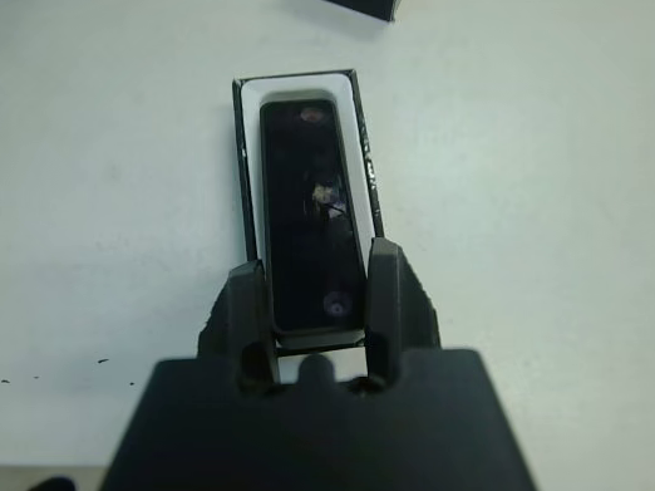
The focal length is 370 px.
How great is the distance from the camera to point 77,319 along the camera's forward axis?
0.140 meters

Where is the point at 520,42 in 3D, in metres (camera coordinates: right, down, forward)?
(0.094, -0.099, 0.188)

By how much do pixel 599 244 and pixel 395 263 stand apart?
0.391ft

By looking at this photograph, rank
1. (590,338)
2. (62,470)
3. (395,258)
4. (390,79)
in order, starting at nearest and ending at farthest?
(395,258) → (62,470) → (590,338) → (390,79)

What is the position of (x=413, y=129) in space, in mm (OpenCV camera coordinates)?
(39, -52, 172)

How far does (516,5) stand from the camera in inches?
7.66

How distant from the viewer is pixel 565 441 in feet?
0.450

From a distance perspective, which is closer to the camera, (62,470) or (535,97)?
(62,470)

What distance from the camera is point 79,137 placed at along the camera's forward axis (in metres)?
0.161

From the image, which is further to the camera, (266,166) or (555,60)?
(555,60)

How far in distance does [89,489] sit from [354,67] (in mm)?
201

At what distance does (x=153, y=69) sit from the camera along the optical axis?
0.173 m

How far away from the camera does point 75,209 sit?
153 millimetres

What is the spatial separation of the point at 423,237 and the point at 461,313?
1.35 inches

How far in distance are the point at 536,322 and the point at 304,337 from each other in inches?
3.81

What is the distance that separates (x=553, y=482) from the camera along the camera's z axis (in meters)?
0.133

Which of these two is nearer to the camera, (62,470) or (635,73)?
(62,470)

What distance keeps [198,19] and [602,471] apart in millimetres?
258

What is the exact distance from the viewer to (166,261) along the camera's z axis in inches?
5.85

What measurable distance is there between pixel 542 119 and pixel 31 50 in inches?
9.28

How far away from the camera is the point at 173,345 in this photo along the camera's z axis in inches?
5.49

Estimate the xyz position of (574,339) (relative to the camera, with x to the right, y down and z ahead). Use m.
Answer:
(0.100, 0.038, 0.148)

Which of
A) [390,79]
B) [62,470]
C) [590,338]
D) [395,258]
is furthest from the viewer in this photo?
[390,79]
